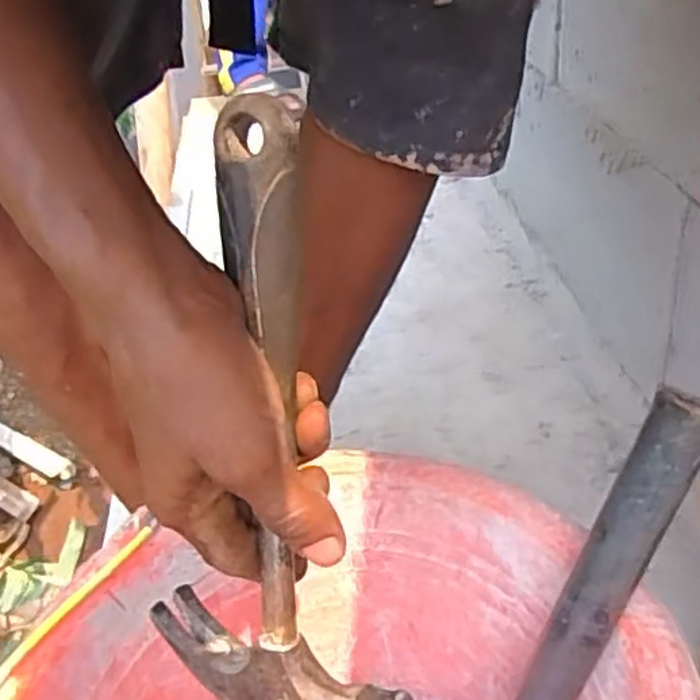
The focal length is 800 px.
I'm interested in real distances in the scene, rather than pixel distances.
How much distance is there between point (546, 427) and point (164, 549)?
0.428 metres

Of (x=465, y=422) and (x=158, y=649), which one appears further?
(x=465, y=422)

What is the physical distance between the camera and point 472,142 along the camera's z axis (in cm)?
40.6

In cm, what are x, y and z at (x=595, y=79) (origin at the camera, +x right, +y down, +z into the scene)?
(22.1, -24.5, 72.5)

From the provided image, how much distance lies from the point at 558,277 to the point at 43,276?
0.652 metres

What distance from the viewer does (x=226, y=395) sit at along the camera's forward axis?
253 millimetres

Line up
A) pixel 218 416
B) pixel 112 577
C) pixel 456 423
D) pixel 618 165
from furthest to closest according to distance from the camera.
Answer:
pixel 456 423, pixel 618 165, pixel 112 577, pixel 218 416

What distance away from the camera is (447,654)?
0.470 meters

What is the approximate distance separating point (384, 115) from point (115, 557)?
0.855 ft

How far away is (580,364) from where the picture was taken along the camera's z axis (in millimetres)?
804

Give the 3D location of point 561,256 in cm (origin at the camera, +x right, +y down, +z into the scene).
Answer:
(22.8, -10.2, 87.0)

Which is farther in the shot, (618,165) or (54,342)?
(618,165)

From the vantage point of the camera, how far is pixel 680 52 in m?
0.568

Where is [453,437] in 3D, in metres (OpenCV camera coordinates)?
(0.097, 0.082, 0.758)

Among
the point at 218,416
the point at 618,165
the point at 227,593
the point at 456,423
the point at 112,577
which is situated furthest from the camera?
the point at 456,423

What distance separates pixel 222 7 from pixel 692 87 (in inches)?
12.89

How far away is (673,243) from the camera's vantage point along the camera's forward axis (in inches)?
24.32

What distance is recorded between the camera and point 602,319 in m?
0.777

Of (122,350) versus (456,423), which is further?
(456,423)

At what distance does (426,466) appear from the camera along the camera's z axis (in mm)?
432

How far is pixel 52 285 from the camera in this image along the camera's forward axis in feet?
1.300

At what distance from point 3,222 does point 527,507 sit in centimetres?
28.5

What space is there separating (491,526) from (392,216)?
18.2 centimetres
